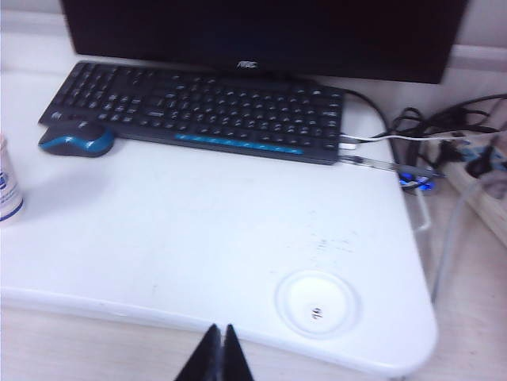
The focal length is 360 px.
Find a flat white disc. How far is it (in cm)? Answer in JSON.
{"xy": [317, 302], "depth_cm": 32.6}
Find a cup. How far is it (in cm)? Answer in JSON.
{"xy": [7, 186], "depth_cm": 37.8}
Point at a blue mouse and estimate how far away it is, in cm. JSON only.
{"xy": [76, 140], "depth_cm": 47.2}
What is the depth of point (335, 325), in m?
0.311
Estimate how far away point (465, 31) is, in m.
0.556
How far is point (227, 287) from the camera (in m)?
0.338
